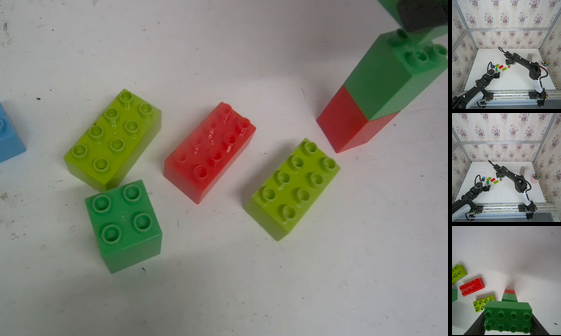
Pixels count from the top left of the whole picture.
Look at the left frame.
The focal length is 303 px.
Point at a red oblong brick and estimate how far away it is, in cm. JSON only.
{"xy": [209, 151], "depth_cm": 19.6}
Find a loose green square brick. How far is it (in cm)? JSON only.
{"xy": [124, 227], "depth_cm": 15.2}
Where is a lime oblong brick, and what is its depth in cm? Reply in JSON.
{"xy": [291, 189], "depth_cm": 19.6}
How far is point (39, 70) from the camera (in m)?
0.23
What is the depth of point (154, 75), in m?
0.24
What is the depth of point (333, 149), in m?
0.24
